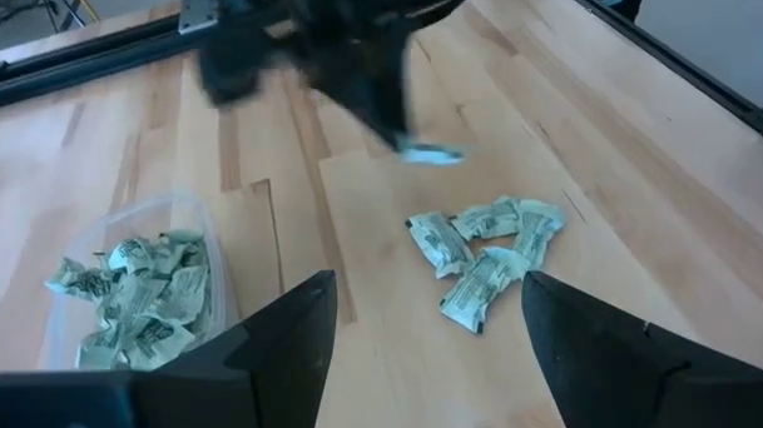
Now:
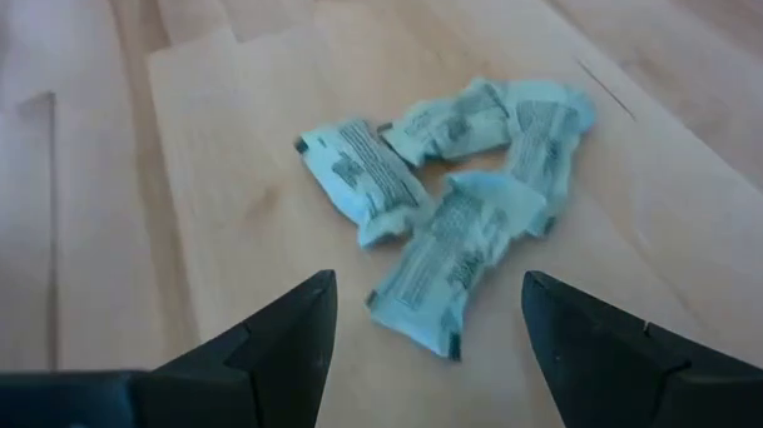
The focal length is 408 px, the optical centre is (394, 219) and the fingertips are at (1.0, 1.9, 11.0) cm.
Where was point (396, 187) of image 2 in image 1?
[457, 250]
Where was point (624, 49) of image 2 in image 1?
[589, 183]
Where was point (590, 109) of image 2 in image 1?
[561, 219]
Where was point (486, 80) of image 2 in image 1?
[509, 197]
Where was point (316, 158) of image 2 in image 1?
[416, 231]
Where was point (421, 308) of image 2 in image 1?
[465, 309]
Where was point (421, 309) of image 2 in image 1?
[465, 309]
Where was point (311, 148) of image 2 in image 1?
[414, 226]
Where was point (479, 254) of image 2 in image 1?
[495, 286]
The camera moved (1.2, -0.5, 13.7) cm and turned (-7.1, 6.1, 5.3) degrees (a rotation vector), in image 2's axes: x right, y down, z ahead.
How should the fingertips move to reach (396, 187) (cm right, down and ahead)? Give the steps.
Same point in image 1: (457, 250)
Lens distortion: small, but the parallax is too slight for a reliable depth
Estimated depth ≈ 13.4 cm
Right of the camera = (x - centre x) · depth / focal length = (396 - 394) · 13.4 / 408 = 0.1 cm
Down from the camera = (y - centre y) · depth / focal length = (187 - 219) · 13.4 / 408 = -1.1 cm
Offset = (right, down, depth) - fingertips = (0.1, -1.1, 13.4) - (1.0, 1.9, 11.0) = (-0.9, -3.0, 2.4) cm
Is that point where the fingertips would close? no
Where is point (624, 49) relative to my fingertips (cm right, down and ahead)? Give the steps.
Same point in image 1: (589, 183)
Lens distortion: small
Without the rotation = (589, 183) rotated by (7.1, -6.1, -5.3) degrees = (535, 118)
Shift in x = 535 - 624 = -89 px
Pixels from centre = 535 - 394 = 141 px
Depth = (focal length · move right - pixels from centre · move ahead) / shift = (408 · 1.2 - 141 · 13.7) / (-89) = (489.6 - 1931.7) / (-89) = -1442.1 / (-89) = 16.2 cm
Right of the camera ≈ 9.3 cm
Down from the camera ≈ -6.9 cm
Offset = (right, down, depth) - fingertips = (9.3, -6.9, 16.2) - (1.0, 1.9, 11.0) = (8.3, -8.8, 5.2) cm
Is that point where the fingertips would close? no
